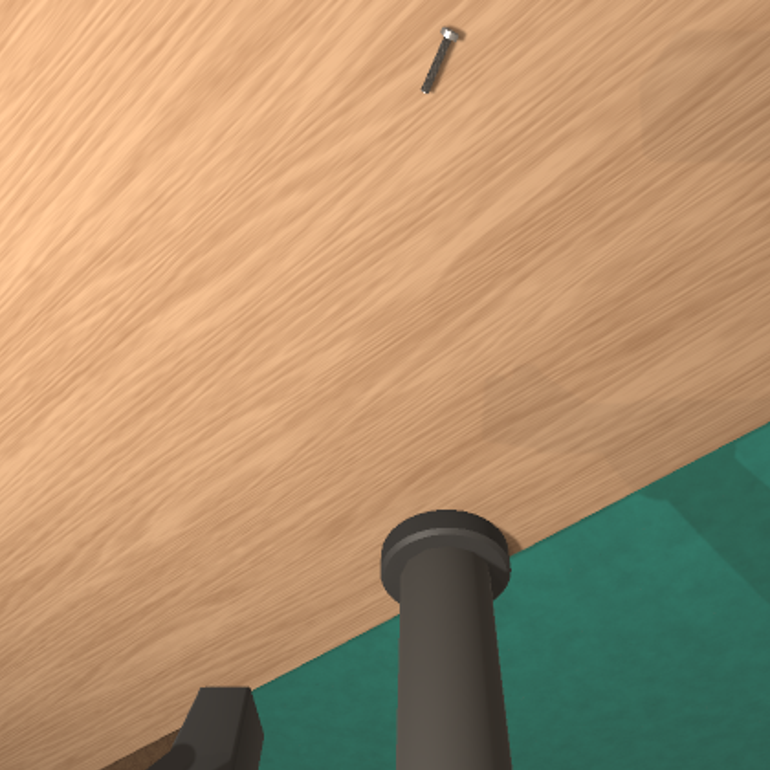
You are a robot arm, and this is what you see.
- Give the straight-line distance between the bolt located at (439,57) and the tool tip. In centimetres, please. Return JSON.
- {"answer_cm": 26.9}
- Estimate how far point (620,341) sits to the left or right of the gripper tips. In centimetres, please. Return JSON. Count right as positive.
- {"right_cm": 9.1}
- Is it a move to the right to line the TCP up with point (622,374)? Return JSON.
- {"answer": true}
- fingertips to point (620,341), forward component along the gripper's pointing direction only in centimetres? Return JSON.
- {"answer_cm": 26.7}
